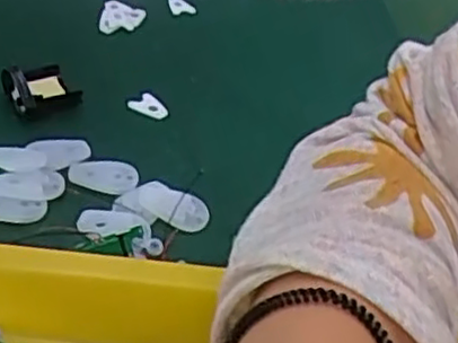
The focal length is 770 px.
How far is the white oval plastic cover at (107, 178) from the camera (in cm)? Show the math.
Opposite edges: (68, 169), (138, 182)
Real size ≈ 3.7 cm
Size in the image = √((138 - 68)² + (182 - 169)²) = 71 px
Depth = focal length · real size / size in the image = 770 · 3.7 / 71 = 40.1 cm
